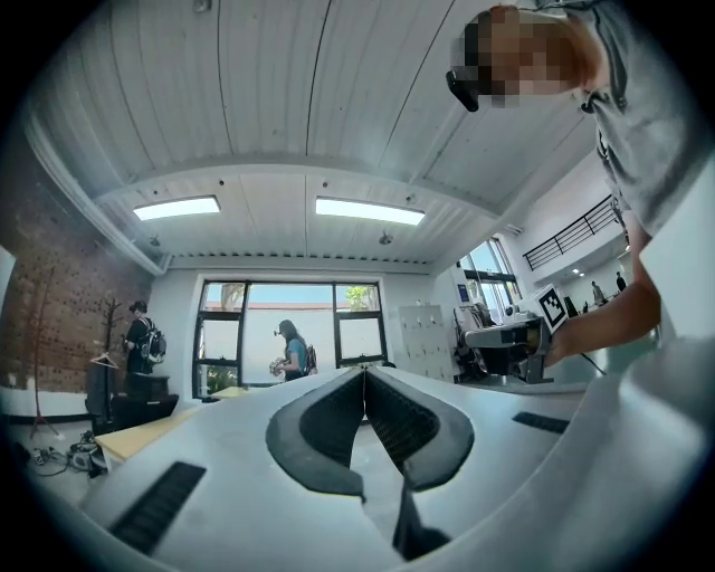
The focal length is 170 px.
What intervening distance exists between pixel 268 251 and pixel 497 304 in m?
6.38

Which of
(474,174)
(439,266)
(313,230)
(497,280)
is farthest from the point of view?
(497,280)

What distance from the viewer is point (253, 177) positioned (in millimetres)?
1413

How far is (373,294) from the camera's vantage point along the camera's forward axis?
139.70 inches

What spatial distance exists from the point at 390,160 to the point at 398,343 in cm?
251.9

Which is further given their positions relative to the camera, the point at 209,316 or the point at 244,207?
the point at 209,316

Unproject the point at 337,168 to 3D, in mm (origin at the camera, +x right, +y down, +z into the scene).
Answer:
(-204, -1076, 1344)

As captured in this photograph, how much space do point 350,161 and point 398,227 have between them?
4.160ft

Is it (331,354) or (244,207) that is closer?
(244,207)

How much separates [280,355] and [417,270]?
10.452 ft

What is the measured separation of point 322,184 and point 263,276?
6.714ft

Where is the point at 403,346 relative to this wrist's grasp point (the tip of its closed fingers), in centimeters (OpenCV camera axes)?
(66.4, 88.8, 237.2)

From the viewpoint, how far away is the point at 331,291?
3362mm

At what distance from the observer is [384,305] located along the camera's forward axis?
10.640 ft

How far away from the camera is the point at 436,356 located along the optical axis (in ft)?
8.34

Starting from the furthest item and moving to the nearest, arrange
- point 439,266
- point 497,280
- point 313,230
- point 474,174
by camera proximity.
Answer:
point 497,280 > point 439,266 > point 313,230 > point 474,174

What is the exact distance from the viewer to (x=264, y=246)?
99.73 inches

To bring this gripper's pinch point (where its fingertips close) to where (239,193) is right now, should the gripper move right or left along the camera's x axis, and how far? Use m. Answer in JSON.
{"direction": "left", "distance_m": 1.394}

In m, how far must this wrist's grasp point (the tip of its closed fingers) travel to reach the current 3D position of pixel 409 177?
1.99

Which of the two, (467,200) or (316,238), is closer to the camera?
(467,200)

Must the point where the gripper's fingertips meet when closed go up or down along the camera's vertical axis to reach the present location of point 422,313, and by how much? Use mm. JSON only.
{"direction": "down", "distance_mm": 417}

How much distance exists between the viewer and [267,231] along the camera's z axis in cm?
223.1

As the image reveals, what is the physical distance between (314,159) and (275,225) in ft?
3.78

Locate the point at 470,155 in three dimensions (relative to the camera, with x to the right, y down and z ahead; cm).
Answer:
(117.3, -138.9, 133.4)

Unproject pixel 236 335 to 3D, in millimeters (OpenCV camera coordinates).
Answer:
(-2228, 892, 2568)

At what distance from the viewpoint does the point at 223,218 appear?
1821 mm

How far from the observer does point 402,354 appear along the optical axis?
2490 millimetres
